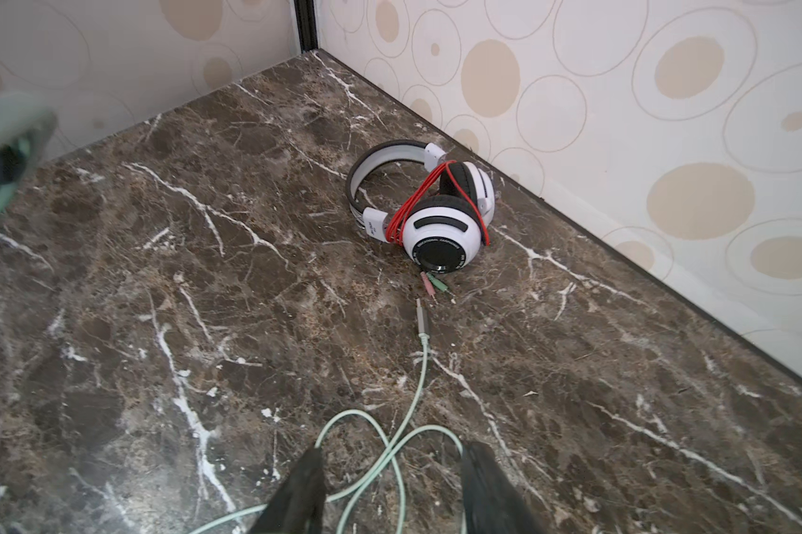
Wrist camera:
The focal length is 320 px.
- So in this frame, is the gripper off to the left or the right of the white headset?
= left
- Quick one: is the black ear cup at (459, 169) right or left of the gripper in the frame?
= right
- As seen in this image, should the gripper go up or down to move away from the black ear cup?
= down
